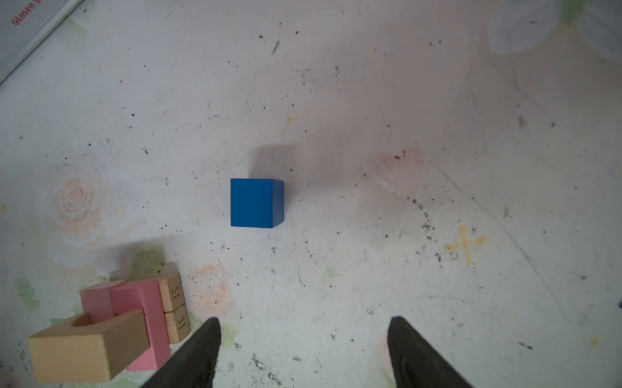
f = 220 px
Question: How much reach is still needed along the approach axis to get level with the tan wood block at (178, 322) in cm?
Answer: 5.8 cm.

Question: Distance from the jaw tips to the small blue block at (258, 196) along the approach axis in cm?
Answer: 6.7 cm.

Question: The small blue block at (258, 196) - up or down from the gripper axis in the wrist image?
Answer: Up.

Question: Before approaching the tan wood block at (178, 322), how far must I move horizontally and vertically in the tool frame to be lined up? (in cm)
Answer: Left by 10.2 cm / down by 7.2 cm.

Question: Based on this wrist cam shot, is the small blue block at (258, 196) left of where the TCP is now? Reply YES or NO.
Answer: YES.

